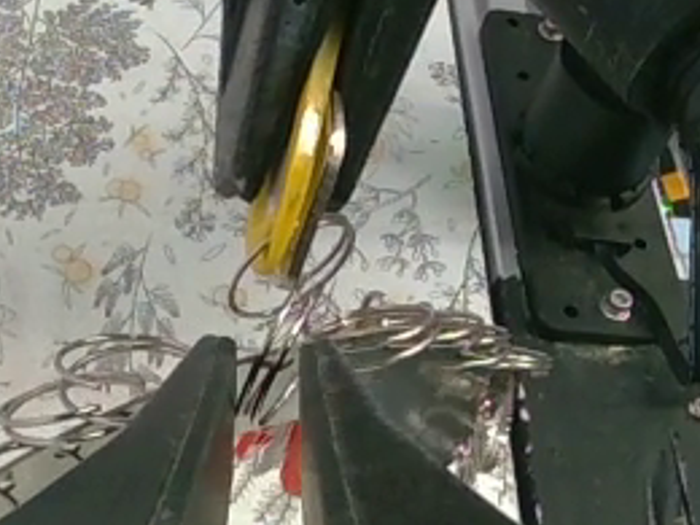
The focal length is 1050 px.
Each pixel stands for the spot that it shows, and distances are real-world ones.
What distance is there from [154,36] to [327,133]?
1.359 ft

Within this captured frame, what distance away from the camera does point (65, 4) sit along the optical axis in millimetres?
511

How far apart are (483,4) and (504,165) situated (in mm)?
125

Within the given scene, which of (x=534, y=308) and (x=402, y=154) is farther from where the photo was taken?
(x=402, y=154)

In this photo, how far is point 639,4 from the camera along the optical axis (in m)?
0.388

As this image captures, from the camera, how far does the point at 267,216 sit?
12.4cm

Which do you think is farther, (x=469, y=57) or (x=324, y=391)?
(x=469, y=57)

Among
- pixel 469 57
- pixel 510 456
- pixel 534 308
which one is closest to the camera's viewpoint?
pixel 510 456

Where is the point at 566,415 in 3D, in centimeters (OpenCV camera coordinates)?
(8.6, 6.1, 42.9)

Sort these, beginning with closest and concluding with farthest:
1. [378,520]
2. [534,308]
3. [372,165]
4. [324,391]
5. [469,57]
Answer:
1. [378,520]
2. [324,391]
3. [534,308]
4. [372,165]
5. [469,57]

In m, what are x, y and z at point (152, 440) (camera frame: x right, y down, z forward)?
(-0.020, 0.017, 0.103)

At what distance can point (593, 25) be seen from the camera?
40.4cm

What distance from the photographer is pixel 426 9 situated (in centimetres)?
12.2

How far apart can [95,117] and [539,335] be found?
220 millimetres

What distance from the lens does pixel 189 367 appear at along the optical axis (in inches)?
5.08

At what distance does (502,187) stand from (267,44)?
38.2 cm

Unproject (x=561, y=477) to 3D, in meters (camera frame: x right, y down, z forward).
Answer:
(0.081, 0.083, 0.412)

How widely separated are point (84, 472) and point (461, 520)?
0.113 feet

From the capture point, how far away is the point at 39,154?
453 millimetres

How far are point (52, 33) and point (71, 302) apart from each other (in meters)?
0.157

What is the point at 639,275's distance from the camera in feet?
1.545

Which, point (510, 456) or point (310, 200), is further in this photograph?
point (510, 456)

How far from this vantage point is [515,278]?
0.463 m
